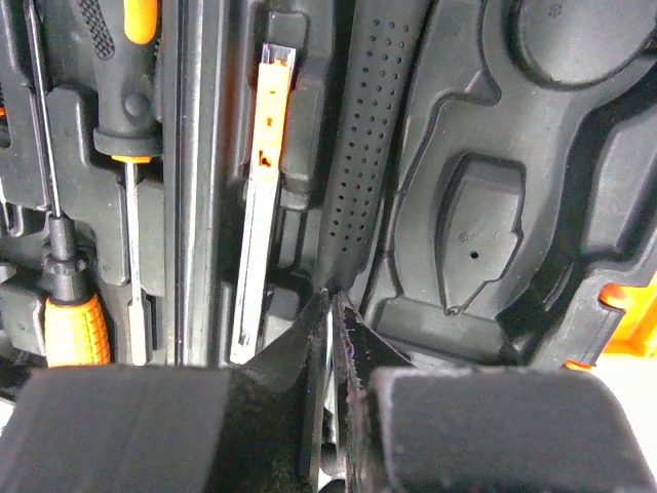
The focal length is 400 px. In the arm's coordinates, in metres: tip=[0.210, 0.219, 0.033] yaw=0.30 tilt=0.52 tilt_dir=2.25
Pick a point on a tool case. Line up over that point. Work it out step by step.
Tool case: at (468, 156)
Spot straight below the gripper: (335, 289)
Offset right in the image ≈ 0.044 m
Offset up in the image ≈ 0.051 m
Image right, in the arm's axes = (cos(yaw), sin(yaw)) = (cos(0.30), sin(0.30)) = (0.955, 0.296)
Image up, in the arm's axes = (-sin(yaw), cos(yaw)) = (-0.296, 0.955)
Move = offset right × image right + offset up × image up = 0.044 × (0.955, 0.296) + 0.051 × (-0.296, 0.955) = (0.027, 0.062) m
Goal = tip + move = (0.210, 0.219) + (0.027, 0.062) = (0.237, 0.281) m
Distance to move = √(0.027² + 0.062²) = 0.068 m
Lined up to begin with (within 0.02 m)? 0.068 ≥ 0.02, so no
